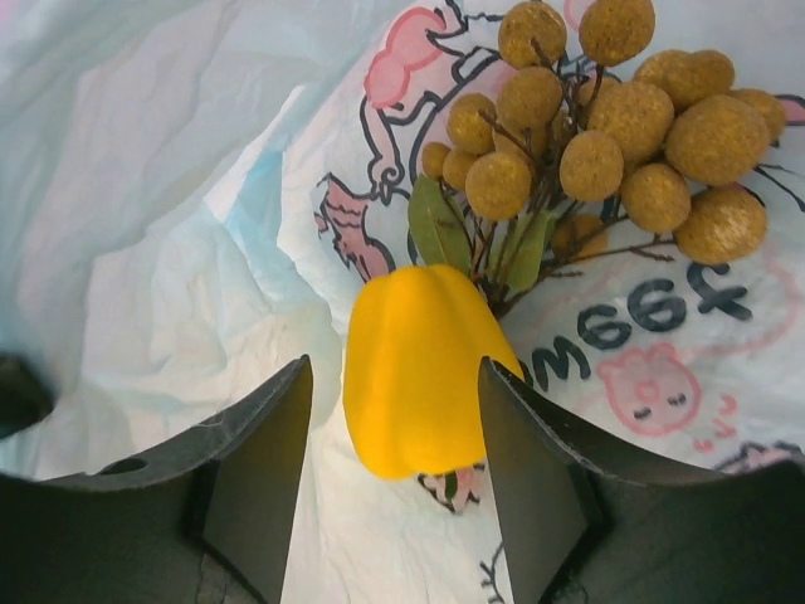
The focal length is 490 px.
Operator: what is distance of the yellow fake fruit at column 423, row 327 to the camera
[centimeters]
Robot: Approximately 19.1 cm
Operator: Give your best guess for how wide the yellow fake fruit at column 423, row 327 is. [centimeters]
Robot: Approximately 7.3 cm
